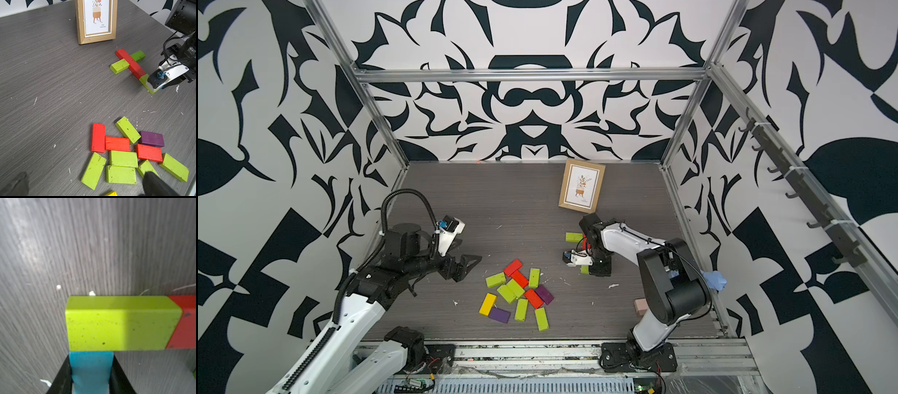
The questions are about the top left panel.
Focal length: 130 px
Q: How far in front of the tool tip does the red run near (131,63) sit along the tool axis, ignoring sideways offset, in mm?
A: 370
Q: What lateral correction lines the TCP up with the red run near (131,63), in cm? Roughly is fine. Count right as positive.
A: +16
